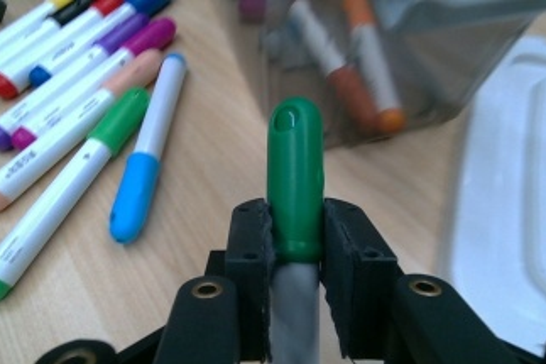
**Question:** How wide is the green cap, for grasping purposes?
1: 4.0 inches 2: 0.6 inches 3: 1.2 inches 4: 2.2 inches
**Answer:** 2

